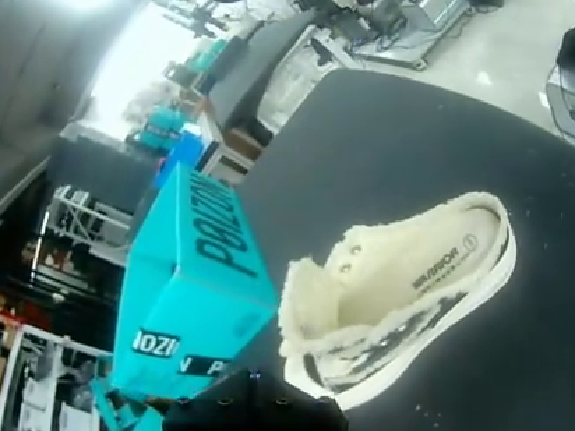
What's the depth of pixel [28, 179] in this frame (feet)?
Answer:
About 11.9 ft
Guess how far pixel [254, 339] is from the lens. In feet, please.
Answer:
About 1.3 ft
What's the distance from my viewpoint to pixel [443, 71] (feet)?
Answer:
About 4.4 ft
